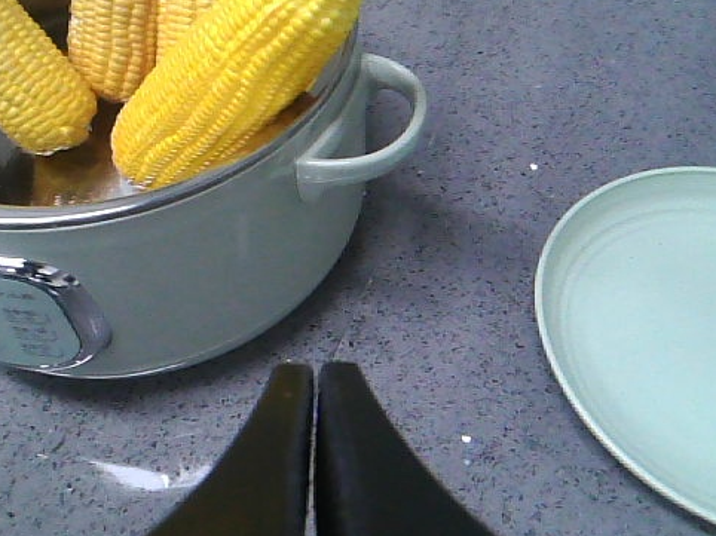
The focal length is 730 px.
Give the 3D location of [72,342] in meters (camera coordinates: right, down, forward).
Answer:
(-0.111, 0.029, 0.283)

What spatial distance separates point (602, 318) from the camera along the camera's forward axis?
0.374 metres

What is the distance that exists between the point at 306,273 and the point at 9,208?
13.0 cm

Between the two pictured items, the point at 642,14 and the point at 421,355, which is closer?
the point at 421,355

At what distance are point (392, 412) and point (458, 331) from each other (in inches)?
2.20

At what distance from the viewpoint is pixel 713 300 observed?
38.3cm

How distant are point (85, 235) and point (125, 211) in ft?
0.055

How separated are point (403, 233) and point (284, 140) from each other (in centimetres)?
15.9

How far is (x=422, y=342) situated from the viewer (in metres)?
0.374

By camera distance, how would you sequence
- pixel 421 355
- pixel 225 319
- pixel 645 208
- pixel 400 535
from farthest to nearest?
pixel 645 208 > pixel 421 355 > pixel 225 319 > pixel 400 535

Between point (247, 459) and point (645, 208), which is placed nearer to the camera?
point (247, 459)

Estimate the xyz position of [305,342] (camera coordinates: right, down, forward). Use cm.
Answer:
(-2.7, 3.7, 37.2)

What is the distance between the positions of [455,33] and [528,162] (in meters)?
0.131

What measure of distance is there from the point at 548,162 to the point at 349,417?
37.8cm

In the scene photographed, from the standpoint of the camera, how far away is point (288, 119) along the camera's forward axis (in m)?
0.283

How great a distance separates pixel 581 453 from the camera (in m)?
0.342

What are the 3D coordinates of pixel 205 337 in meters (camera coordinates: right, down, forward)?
(-0.065, 0.030, 0.312)

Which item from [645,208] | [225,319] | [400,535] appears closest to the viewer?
[400,535]

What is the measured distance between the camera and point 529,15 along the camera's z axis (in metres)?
0.536

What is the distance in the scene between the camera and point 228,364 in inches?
14.28

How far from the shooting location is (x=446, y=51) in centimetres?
51.0

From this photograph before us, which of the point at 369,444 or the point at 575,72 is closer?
the point at 369,444

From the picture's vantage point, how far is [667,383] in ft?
1.167
